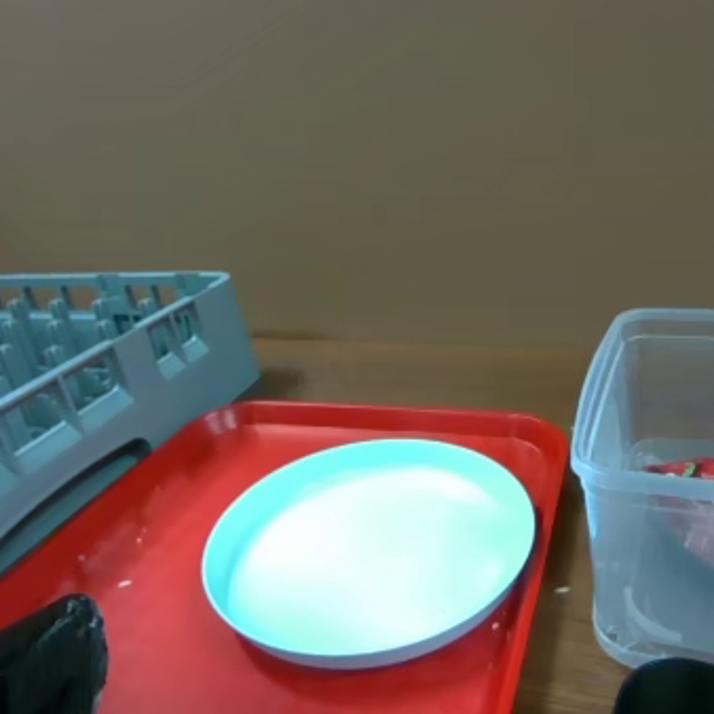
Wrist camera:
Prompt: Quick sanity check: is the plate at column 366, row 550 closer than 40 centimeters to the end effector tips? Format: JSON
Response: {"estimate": true}

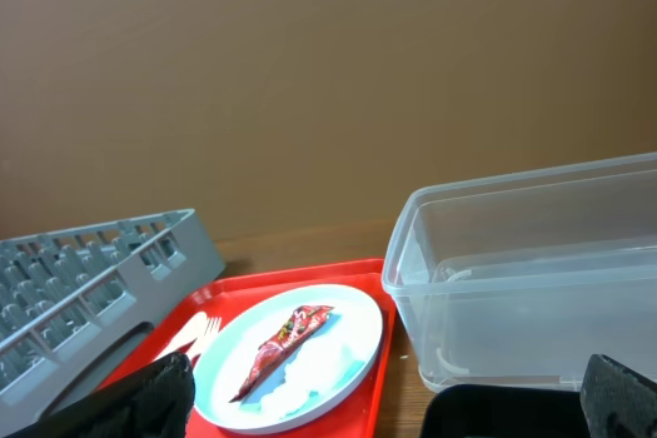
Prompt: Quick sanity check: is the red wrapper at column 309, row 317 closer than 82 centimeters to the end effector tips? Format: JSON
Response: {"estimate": true}

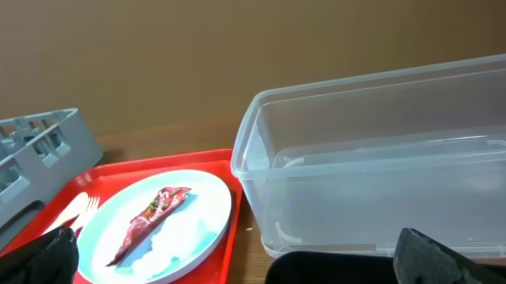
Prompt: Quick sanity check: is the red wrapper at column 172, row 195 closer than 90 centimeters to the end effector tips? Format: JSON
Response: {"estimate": true}

